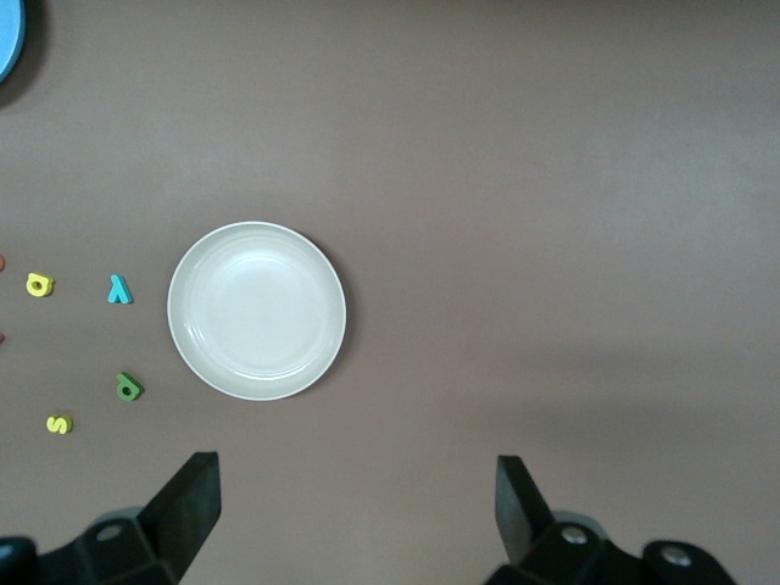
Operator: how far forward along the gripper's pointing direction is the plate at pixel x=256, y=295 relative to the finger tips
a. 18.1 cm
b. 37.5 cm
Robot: b. 37.5 cm
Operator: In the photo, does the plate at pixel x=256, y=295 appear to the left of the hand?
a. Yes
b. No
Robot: a. Yes
